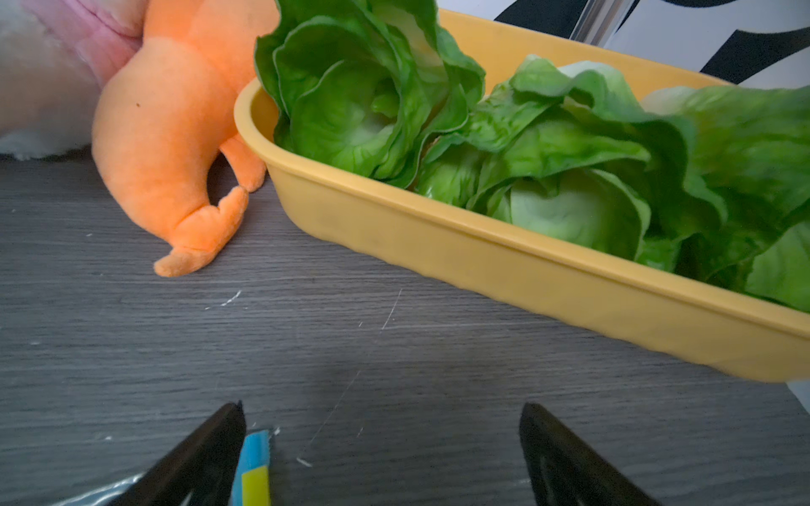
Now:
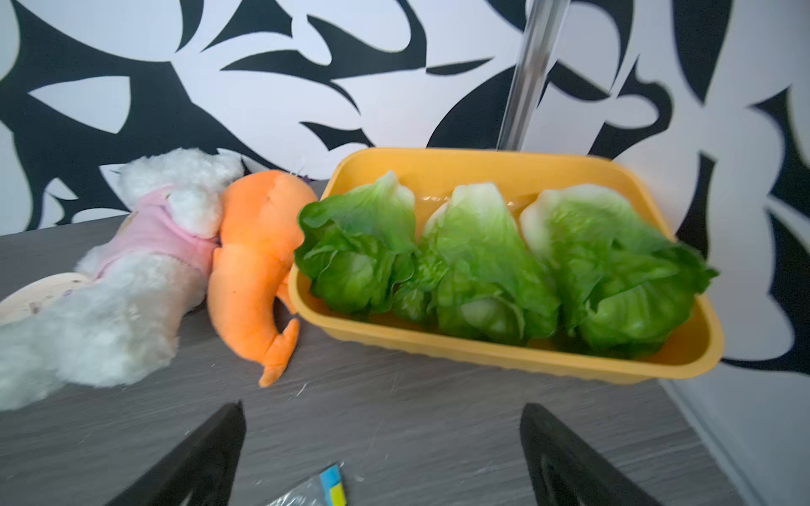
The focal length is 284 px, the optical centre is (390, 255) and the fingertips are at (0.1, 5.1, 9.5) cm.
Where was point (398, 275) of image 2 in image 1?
[437, 124]
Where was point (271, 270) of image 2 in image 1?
[215, 96]
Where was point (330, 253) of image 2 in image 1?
[324, 48]
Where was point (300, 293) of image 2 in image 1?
[255, 122]
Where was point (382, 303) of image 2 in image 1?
[396, 176]
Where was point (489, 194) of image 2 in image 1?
[587, 65]
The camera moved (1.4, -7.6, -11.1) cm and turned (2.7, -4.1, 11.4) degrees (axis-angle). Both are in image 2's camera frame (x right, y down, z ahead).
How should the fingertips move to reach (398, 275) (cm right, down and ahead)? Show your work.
In image 1: (437, 124)
Lens distortion: small
Without the rotation = (437, 124) rotated by (-2.7, 4.1, -11.4) degrees = (431, 130)
Shift in y = 130 − 275 = -145 px
Pixels from centre = 130 − 255 = -125 px
Depth = (focal length × move down − pixels from centre × move ahead) / shift = (284 × (-7.6) − (-125) × (-11.1)) / (-145) = (-2158.4 − 1387.5) / (-145) = -3545.9 / (-145) = 24.5 cm
Right of the camera = (x − centre x) × depth / focal length = (398 − 390) × 24.5 / 284 = 0.7 cm
Down from the camera = (y − centre y) × depth / focal length = (275 − 255) × 24.5 / 284 = 1.7 cm
Offset = (right, down, depth) − fingertips = (0.7, 1.7, 24.5) − (0.1, 5.1, 9.5) = (0.6, -3.4, 15.0) cm
Between the fingers? no
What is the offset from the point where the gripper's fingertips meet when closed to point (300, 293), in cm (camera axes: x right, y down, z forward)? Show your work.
In image 1: (255, 122)
Lens distortion: small
Without the rotation = (255, 122) rotated by (-2.7, 4.1, -11.4) degrees = (260, 168)
Shift in y = 168 − 293 = -125 px
Pixels from centre = 168 − 255 = -87 px
Depth = (focal length × move down − pixels from centre × move ahead) / shift = (284 × (-7.6) − (-87) × (-11.1)) / (-125) = (-2158.4 − 965.7) / (-125) = -3124.1 / (-125) = 25.0 cm
Right of the camera ≈ -7.9 cm
Down from the camera ≈ 3.1 cm
Offset = (right, down, depth) − fingertips = (-7.9, 3.1, 25.0) − (0.1, 5.1, 9.5) = (-8.0, -2.0, 15.5) cm
Between the fingers? no
